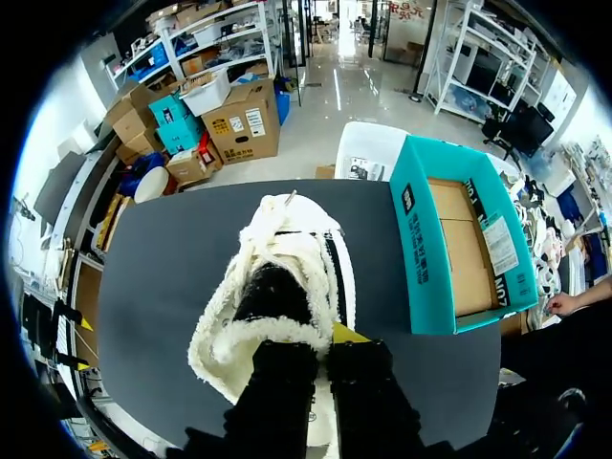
What is the depth value of point (440,201), in cm? Round it. Reply in plain English.
Answer:
Point (440,201) sits about 42 cm away.
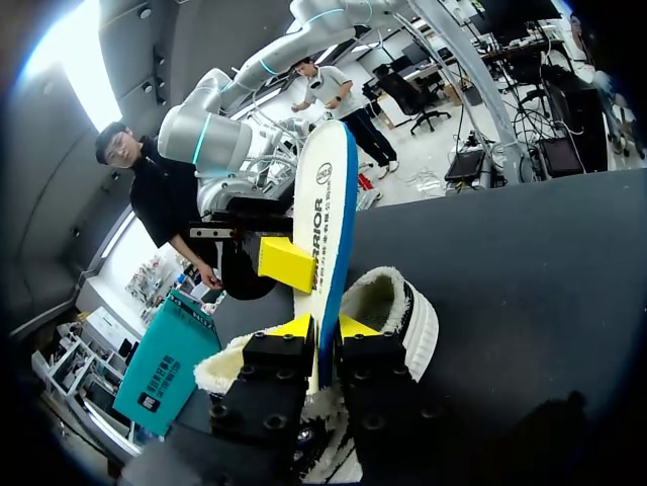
What is the depth value of point (161,288), in cm? Round it. Reply in plain English.
Answer:
Point (161,288) sits about 322 cm away.
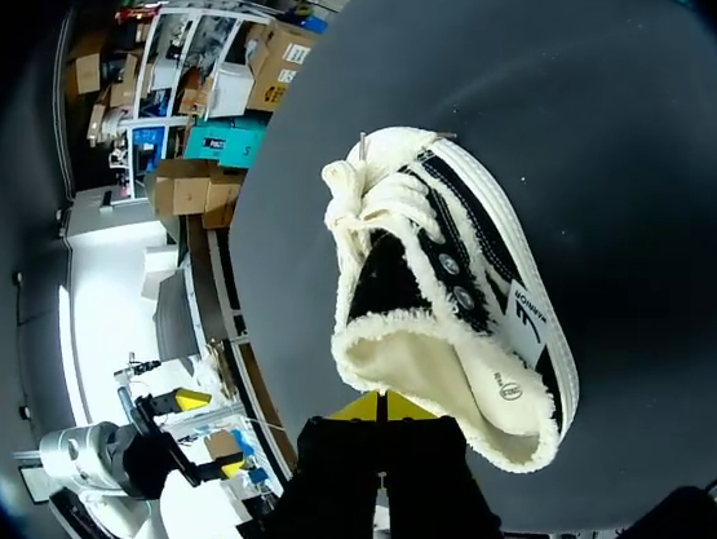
What is the depth value of point (474,179), in cm? Round it. Reply in plain English.
Answer:
Point (474,179) sits about 15 cm away.
